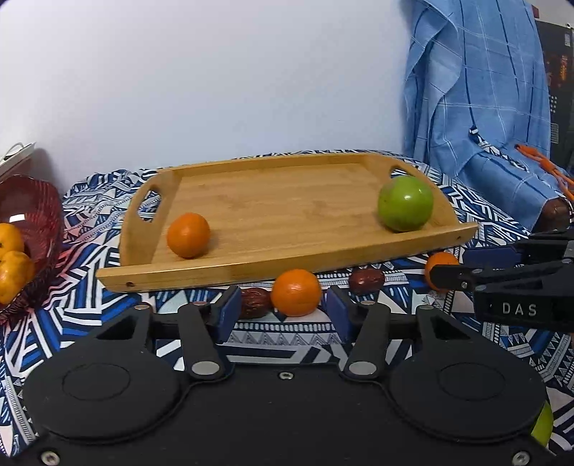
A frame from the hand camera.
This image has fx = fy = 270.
What's the camera depth reading for pixel (381, 80) (millimeters)? A rough figure will do. Spell it out. five hundred seventy-seven millimetres
I'm trying to tell which is farther from the camera, pixel (373, 193) or pixel (437, 51). pixel (437, 51)
Is it pixel (335, 307) or pixel (216, 116) that's farther from the camera? pixel (216, 116)
